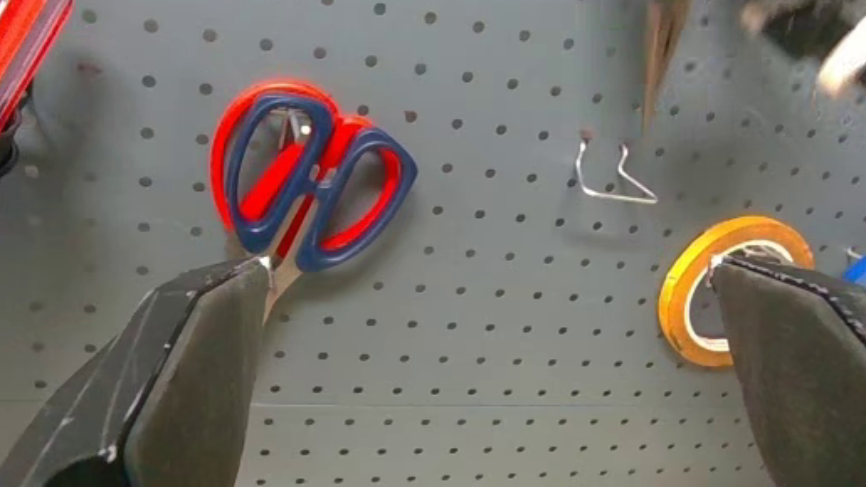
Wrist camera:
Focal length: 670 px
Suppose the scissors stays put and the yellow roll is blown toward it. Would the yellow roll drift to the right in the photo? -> No.
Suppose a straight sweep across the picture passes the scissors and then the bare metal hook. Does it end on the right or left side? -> Right.
